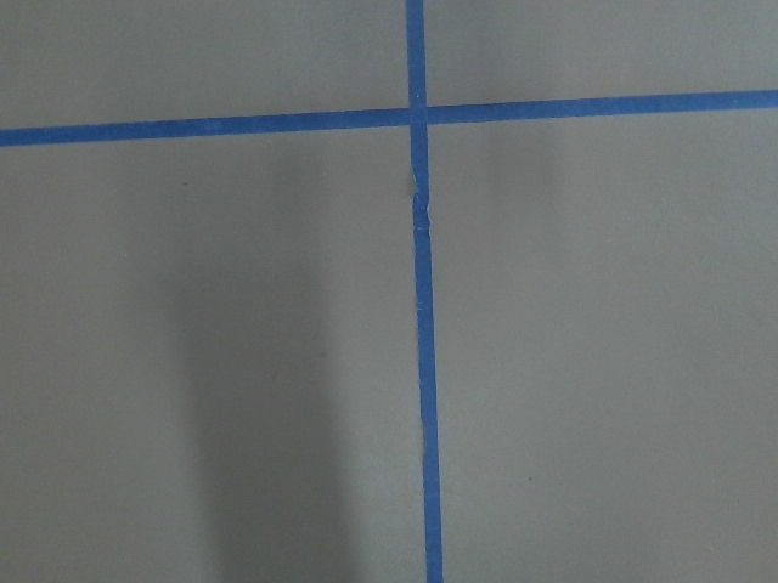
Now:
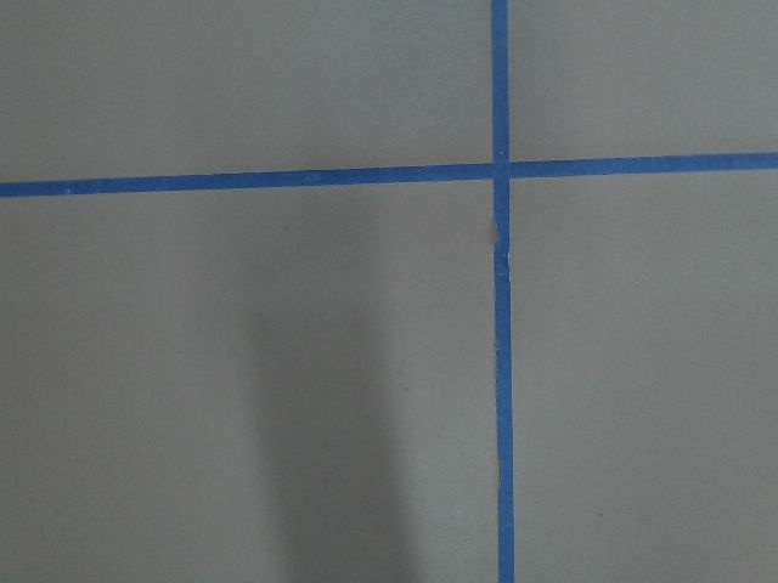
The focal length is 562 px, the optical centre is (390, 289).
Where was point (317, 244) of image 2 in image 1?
[222, 200]
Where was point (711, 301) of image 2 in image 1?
[640, 253]
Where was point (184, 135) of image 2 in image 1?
[68, 80]
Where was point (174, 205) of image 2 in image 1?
[61, 160]
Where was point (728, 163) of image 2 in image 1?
[656, 105]
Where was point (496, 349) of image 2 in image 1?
[417, 309]
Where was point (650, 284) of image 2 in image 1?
[577, 236]
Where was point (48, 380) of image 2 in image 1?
out of view
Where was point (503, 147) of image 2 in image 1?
[420, 90]
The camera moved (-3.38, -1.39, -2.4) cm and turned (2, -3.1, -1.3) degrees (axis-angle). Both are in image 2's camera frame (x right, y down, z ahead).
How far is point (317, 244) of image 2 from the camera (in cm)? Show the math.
In image 1: (222, 200)
Lens distortion: small
Without the rotation = (222, 200) rotated by (-2, 3.1, 1.3) degrees = (257, 218)
Shift in x = 257 − 317 = -60 px
Pixels from centre = 257 − 390 = -133 px
Depth = (focal length × move right − pixels from centre × move ahead) ÷ shift = (562 × (-3.38) − (-133) × (-2.4)) ÷ (-60) = (-1899.56 − 319.2) ÷ (-60) = -2218.76 ÷ (-60) = 37.0 cm
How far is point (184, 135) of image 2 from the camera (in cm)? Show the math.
In image 1: (68, 80)
Lens distortion: small
Without the rotation = (68, 80) rotated by (-2, 3.1, 1.3) degrees = (115, 101)
Shift in x = 115 − 184 = -69 px
Pixels from centre = 115 − 390 = -275 px
Depth = (focal length × move right − pixels from centre × move ahead) ÷ shift = (562 × (-3.38) − (-275) × (-2.4)) ÷ (-69) = (-1899.56 − 660) ÷ (-69) = -2559.56 ÷ (-69) = 37.1 cm
